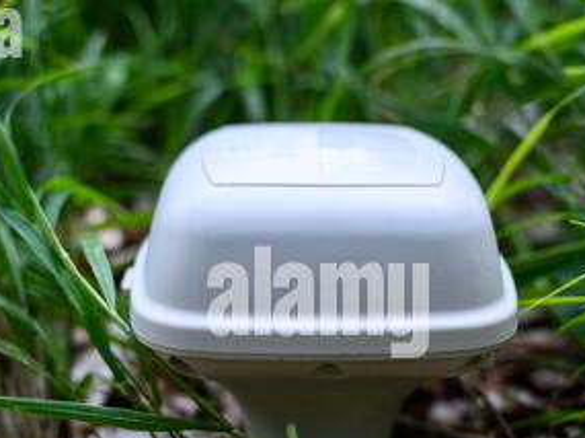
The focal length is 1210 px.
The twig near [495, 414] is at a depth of 0.768 meters.
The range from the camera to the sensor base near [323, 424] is 0.683 meters.
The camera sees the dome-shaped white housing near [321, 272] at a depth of 0.606 meters.
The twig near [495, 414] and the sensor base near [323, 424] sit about 0.139 meters from each other.
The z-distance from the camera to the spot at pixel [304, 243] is 0.606 meters.
